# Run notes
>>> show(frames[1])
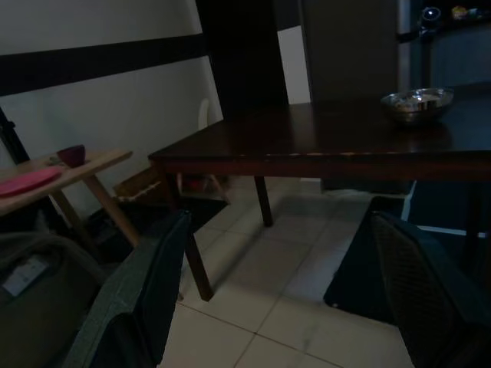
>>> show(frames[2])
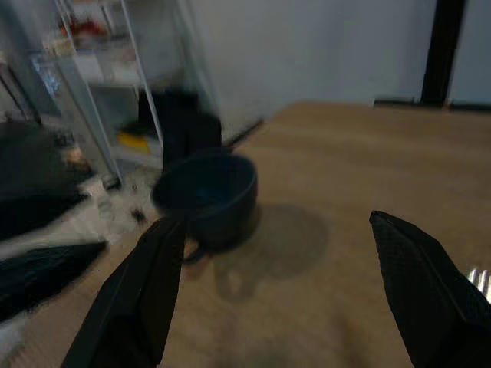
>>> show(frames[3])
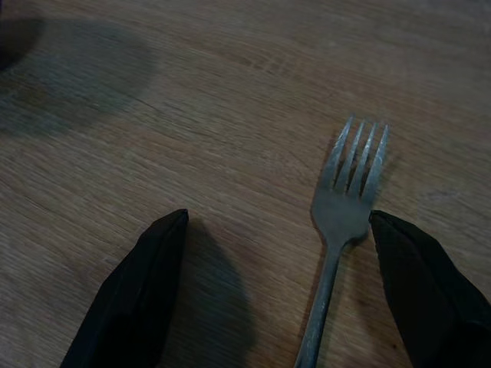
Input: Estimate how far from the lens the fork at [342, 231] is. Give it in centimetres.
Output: Approx. 10.7 cm.
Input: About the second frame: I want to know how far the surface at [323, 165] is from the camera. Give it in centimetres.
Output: Approx. 37.5 cm.
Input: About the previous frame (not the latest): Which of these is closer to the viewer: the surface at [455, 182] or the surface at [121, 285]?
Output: The surface at [121, 285].
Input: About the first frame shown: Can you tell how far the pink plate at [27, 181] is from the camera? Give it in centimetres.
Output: Approx. 96.4 cm.
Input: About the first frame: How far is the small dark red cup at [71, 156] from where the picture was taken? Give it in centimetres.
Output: Approx. 100.5 cm.
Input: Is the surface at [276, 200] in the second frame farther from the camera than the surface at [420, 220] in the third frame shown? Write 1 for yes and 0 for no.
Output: 1
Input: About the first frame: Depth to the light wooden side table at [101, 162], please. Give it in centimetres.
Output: Approx. 101.0 cm.
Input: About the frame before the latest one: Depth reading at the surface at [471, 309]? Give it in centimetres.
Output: Approx. 6.3 cm.
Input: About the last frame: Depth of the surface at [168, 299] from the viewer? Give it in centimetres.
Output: Approx. 7.9 cm.
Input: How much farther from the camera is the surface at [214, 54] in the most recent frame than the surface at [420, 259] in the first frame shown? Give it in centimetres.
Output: 7.9 cm.
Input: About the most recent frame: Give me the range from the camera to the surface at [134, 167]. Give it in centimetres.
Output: Approx. 12.3 cm.
